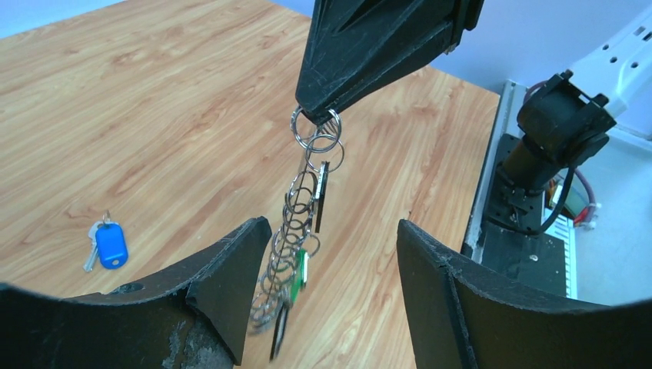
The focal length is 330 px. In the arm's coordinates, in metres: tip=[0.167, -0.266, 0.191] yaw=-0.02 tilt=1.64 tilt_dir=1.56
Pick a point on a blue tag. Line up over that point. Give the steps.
Blue tag: pixel (109, 236)
Going straight down, the gripper lands at: (299, 352)
Gap right in the picture: about -0.188 m
Gap up in the picture: about 0.090 m
Picture right, in the arm's axes = (cos(yaw), sin(yaw)) = (cos(-0.02), sin(-0.02)) = (1.000, -0.020)
Picture up, in the arm's axes = (-sin(yaw), cos(yaw)) = (0.020, 1.000)
Move = gap right * picture right + gap up * picture up = -0.188 * (1.000, -0.020) + 0.090 * (0.020, 1.000) = (-0.186, 0.094) m
New position = tip + move = (0.167, -0.266) + (-0.186, 0.094) = (-0.019, -0.172) m
Length of the move = sqrt((-0.186)^2 + 0.094^2) = 0.208 m
Lined up before the move (within 0.02 m)? 0.208 >= 0.02, so no
